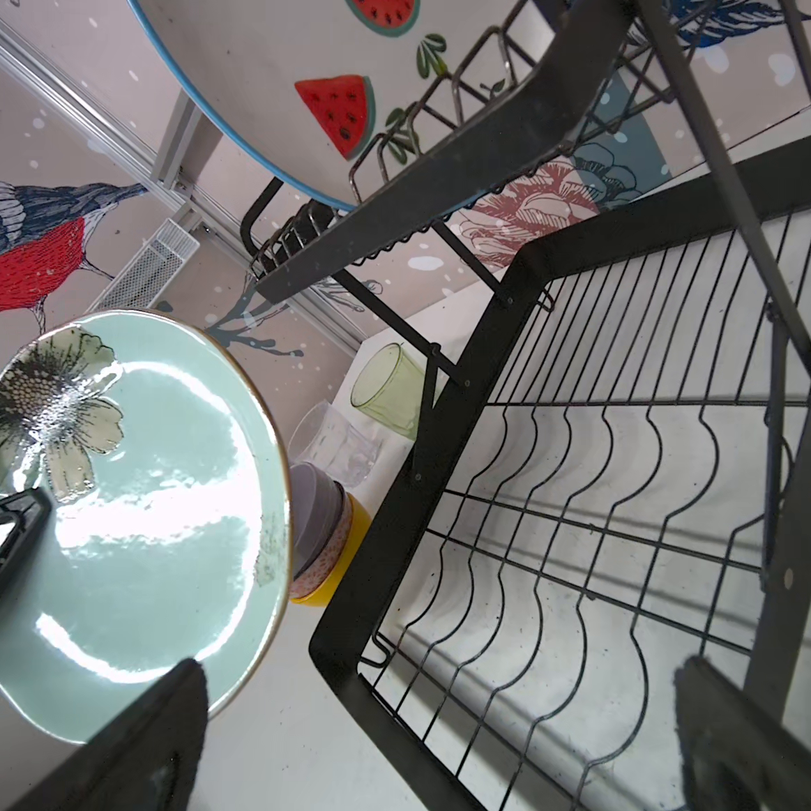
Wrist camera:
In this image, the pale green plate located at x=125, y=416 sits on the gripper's left.
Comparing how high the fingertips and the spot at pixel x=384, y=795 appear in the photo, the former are higher.
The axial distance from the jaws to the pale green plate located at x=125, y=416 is 155 mm.
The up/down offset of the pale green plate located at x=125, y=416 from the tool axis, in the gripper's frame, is 23 mm down.
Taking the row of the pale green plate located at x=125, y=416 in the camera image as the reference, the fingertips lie below it.
